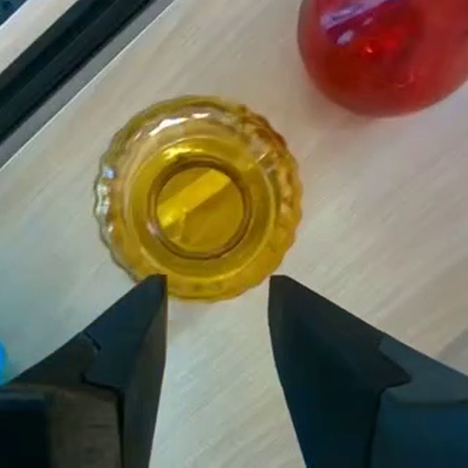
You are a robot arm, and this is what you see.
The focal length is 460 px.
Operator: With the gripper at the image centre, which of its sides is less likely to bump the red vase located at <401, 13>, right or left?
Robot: left
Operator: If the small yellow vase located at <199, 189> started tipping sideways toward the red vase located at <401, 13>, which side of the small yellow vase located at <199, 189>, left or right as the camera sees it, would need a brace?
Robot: right
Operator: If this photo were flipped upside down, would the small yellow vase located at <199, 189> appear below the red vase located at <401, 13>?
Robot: no
